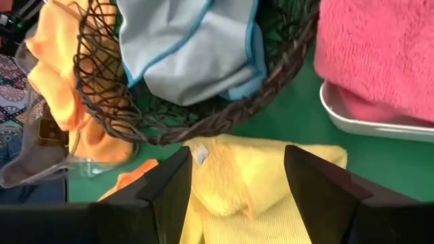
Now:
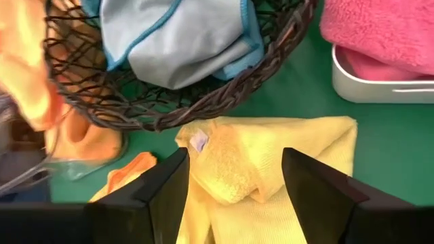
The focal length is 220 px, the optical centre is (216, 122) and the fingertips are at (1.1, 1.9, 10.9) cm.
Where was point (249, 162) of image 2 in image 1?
[242, 179]
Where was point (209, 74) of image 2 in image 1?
[215, 95]
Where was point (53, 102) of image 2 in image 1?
[77, 108]
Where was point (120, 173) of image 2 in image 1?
[129, 176]
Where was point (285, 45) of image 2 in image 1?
[278, 79]
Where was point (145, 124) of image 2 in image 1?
[150, 139]
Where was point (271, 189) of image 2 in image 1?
[260, 207]
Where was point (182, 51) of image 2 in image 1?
[192, 74]
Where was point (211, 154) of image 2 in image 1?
[209, 168]
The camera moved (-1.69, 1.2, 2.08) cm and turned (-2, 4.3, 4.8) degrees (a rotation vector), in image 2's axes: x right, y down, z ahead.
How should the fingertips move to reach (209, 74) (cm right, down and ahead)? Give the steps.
In image 1: (215, 95)
Lens distortion: small
Corrected for the turn = (215, 95) rotated by (2, -4.3, -4.8) degrees = (196, 88)
Disparity in y = 88 - 74 = 14 px
Pixels from centre = 88 - 122 = -34 px
Depth = (focal length * move down - pixels from centre * move ahead) / disparity = (220 * 1.2 - (-34) * 2.08) / 14 = (264 - (-70.72)) / 14 = 334.72 / 14 = 23.9 cm
Right of the camera = (x - centre x) * depth / focal length = (209 - 216) * 23.9 / 220 = -0.8 cm
Down from the camera = (y - centre y) * depth / focal length = (74 - 122) * 23.9 / 220 = -5.2 cm
Offset = (right, down, depth) - fingertips = (-0.8, -5.2, 23.9) - (1.1, 1.9, 10.9) = (-1.9, -7.1, 13.0) cm
Would closing now pinch that exact spot? no
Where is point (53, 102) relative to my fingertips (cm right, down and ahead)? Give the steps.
In image 1: (77, 108)
Lens distortion: small, but the parallax is too slight for a reliable depth
Depth by eye ~ 25.6 cm
Right of the camera ~ -19.3 cm
Down from the camera ~ -2.4 cm
Offset = (right, down, depth) - fingertips = (-19.3, -2.4, 25.6) - (1.1, 1.9, 10.9) = (-20.4, -4.3, 14.7) cm
Would closing now pinch that exact spot? no
